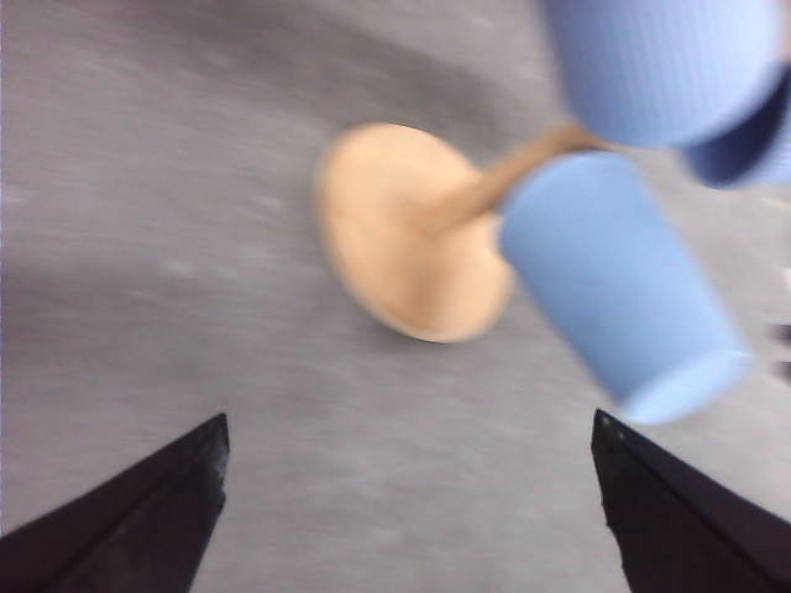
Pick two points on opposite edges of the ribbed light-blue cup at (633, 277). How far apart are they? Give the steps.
Physical size ≈ 6.9 cm
Edge pixels: (557, 327), (684, 246)
Apparent size = √((684 − 557)² + (327 − 246)²) = 151 px
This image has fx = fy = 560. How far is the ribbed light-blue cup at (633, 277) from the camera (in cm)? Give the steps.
Distance = focal length × physical size / apparent size = 560 × 6.9 / 151 = 25.6 cm
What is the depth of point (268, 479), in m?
0.283
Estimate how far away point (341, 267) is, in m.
0.342
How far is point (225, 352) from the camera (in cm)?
28.8
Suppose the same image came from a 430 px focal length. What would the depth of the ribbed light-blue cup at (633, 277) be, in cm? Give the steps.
Distance = focal length × physical size / apparent size = 430 × 6.9 / 151 = 19.6 cm
